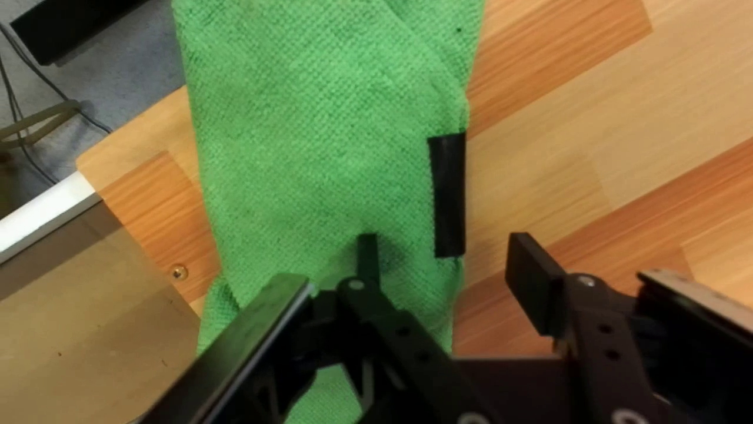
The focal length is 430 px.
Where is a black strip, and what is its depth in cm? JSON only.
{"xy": [445, 145], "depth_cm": 16.1}
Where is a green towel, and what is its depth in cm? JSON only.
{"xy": [327, 78], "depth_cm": 14.9}
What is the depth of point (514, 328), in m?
0.203
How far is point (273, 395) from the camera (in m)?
0.097
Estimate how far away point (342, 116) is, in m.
0.153
